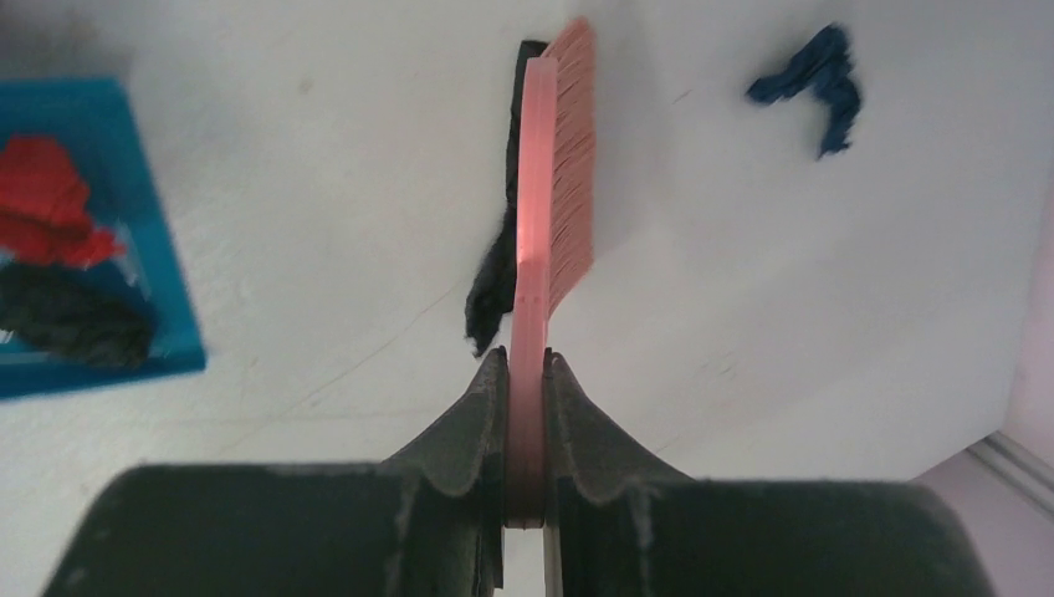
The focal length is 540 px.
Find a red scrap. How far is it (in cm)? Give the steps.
Pixel: (49, 233)
Endpoints: (62, 147), (62, 264)
Span in the image = 264 - 147 = 117 px
Physical span ≈ 4.3 cm
Depth = focal length × physical span / span in the image = 540 × 4.3 / 117 = 19.8 cm
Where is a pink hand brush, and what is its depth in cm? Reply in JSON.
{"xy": [543, 129], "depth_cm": 16.2}
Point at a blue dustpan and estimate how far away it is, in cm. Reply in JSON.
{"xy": [75, 111], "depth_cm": 18.8}
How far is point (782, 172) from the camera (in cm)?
29.0
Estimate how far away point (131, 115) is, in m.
0.194
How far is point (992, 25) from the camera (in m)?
0.280
